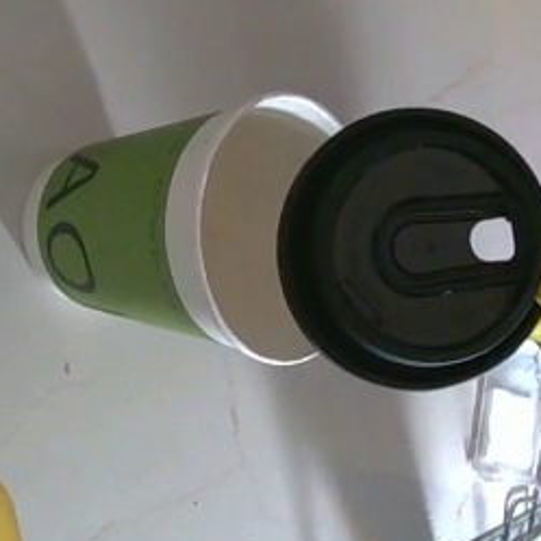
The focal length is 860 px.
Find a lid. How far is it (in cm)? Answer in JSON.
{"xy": [389, 292], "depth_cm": 25.6}
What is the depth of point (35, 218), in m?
0.319
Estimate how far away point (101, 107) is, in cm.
35.1
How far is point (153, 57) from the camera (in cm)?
37.3
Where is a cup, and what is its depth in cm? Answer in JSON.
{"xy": [148, 227], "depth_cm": 26.1}
